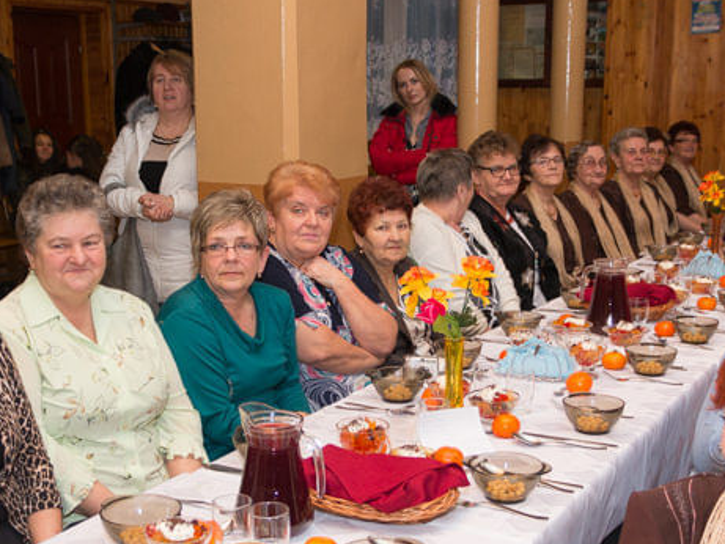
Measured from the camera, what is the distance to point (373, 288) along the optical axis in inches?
125

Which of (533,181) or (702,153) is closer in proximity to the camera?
(533,181)

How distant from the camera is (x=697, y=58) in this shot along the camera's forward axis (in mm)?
8349

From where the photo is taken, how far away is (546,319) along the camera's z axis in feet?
11.1

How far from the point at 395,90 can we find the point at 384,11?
13.2ft

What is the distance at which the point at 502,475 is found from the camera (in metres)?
1.77

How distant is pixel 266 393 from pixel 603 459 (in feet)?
3.11

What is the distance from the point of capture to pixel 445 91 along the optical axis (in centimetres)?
897

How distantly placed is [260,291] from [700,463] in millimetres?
1178

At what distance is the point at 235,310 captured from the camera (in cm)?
251

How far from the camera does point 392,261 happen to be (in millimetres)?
3278

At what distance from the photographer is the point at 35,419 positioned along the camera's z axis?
2.04 m

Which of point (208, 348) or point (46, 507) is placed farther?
point (208, 348)

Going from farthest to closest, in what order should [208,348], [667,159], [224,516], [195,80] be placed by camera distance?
1. [667,159]
2. [195,80]
3. [208,348]
4. [224,516]

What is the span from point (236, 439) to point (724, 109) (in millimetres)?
7478

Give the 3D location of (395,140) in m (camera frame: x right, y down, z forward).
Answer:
(0.18, -0.71, 5.27)

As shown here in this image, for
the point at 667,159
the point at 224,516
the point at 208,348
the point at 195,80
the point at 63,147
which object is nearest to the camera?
the point at 224,516

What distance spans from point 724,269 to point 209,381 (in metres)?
2.64

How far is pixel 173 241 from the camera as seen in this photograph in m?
4.12

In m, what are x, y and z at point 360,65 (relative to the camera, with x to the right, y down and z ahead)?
(-0.01, -0.95, 4.47)

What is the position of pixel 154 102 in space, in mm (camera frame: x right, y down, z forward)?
(-917, -744, 4274)

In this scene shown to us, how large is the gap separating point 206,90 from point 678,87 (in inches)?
218

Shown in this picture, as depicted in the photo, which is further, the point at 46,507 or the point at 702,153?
the point at 702,153
